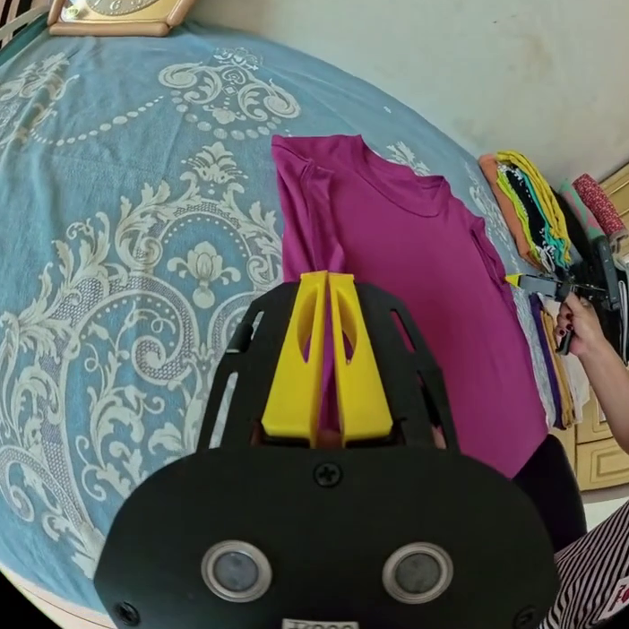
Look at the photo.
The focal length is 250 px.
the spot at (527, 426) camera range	40 cm
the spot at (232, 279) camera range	23 cm
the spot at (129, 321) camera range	18 cm
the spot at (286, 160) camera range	29 cm
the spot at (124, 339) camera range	17 cm
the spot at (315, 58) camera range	47 cm
